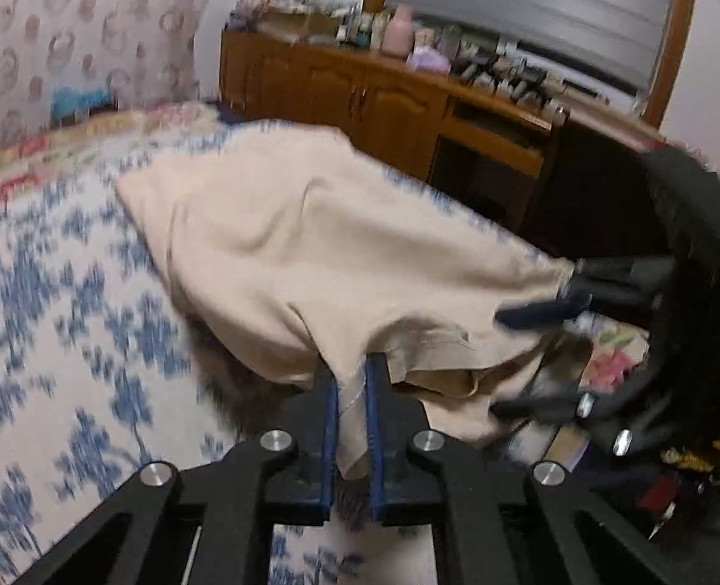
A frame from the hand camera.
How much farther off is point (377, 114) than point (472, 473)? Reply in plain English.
Close to 1334 millimetres.
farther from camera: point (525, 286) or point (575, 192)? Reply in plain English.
Point (575, 192), by depth.
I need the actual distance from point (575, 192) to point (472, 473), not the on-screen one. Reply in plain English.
Roughly 909 millimetres.
